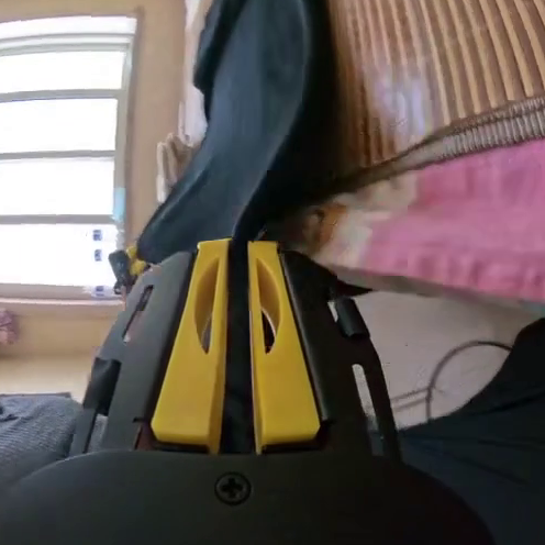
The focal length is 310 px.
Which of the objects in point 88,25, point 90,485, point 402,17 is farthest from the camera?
point 88,25

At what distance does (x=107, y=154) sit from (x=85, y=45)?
996mm

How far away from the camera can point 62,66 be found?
1698 mm

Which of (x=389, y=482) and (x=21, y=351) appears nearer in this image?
(x=389, y=482)

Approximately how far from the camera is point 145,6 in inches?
62.59

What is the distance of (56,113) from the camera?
173.9 cm

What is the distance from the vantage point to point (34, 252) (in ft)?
5.862

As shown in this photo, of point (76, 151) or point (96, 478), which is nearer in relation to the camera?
point (96, 478)

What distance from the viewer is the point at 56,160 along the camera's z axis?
5.838 ft

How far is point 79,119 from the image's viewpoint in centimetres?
181.5

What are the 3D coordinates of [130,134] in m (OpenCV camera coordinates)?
(-0.937, -0.918, 1.770)

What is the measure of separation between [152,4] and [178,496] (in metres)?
2.655

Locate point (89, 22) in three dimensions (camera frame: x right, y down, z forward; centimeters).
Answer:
(-132.7, -187.7, 155.3)

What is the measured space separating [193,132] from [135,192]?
2.997 ft

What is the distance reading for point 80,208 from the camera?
1.880 m

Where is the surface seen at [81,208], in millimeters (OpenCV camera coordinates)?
(-1353, -448, 1883)

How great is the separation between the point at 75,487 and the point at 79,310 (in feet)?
7.344

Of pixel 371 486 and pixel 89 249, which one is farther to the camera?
pixel 89 249

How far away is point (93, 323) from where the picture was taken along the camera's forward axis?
1907 mm

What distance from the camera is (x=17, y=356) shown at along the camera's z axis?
166.3 centimetres

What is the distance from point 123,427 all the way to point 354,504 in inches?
1.92

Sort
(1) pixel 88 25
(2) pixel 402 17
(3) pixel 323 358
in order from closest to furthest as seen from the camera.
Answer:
(3) pixel 323 358
(2) pixel 402 17
(1) pixel 88 25

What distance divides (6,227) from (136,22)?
1.802m
